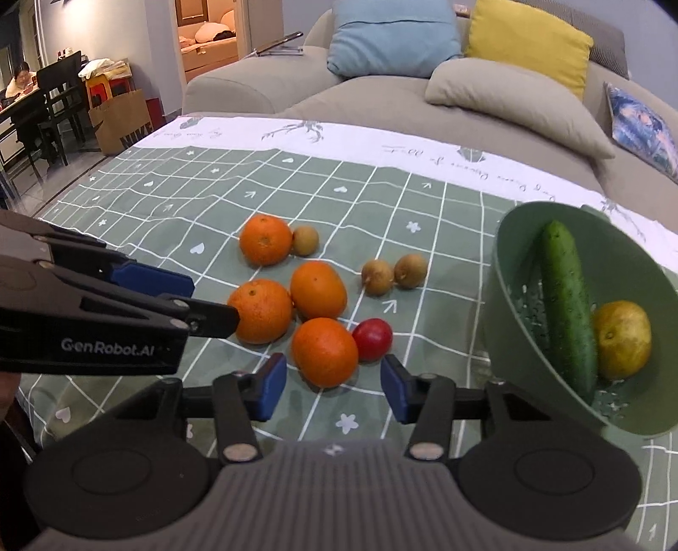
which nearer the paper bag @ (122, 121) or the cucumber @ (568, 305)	The cucumber.
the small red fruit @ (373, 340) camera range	20.2 centimetres.
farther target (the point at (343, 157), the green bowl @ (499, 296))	The point at (343, 157).
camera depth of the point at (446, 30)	72.1 centimetres.
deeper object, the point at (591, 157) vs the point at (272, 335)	The point at (591, 157).
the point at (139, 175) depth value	41.8 centimetres.
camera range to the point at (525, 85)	52.4 centimetres.
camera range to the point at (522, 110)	50.0 centimetres.
